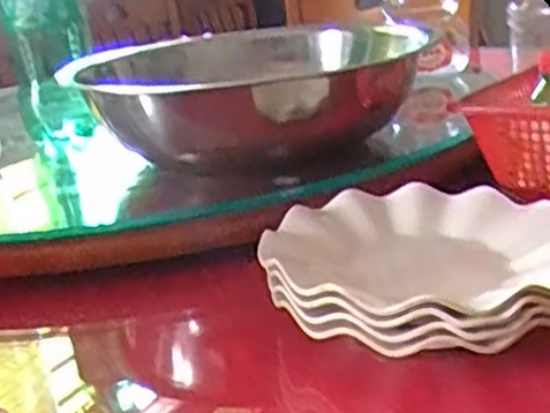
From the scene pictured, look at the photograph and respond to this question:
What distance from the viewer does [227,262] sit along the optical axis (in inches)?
24.35

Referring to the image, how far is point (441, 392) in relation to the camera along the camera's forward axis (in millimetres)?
397

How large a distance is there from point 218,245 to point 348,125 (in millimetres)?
153

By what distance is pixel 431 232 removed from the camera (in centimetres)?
51.7

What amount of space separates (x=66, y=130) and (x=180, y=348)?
0.913 feet

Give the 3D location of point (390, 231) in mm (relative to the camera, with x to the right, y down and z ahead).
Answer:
(79, 17, 525)

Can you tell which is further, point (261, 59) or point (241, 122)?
point (261, 59)

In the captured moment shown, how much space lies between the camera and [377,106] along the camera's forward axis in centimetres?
64.5

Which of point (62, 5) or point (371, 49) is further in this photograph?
point (62, 5)

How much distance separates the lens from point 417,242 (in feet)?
1.690

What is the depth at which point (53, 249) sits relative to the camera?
57.5 cm

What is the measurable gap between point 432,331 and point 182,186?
360mm

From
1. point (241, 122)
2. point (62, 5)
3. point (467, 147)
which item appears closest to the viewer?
point (241, 122)

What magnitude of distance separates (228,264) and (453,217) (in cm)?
19.4

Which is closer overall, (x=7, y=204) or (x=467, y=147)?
(x=467, y=147)

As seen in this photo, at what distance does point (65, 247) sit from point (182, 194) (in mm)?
147

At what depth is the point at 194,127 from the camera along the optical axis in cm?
60.5

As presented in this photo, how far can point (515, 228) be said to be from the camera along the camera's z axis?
19.07 inches

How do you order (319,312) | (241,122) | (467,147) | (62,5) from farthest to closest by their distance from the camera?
(62,5) > (467,147) > (241,122) > (319,312)

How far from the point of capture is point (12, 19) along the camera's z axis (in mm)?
755

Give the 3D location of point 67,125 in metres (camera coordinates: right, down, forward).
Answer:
(-0.228, -0.089, 0.842)

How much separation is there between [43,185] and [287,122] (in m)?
0.332

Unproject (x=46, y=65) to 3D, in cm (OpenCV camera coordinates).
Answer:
(-25.5, -15.8, 85.5)
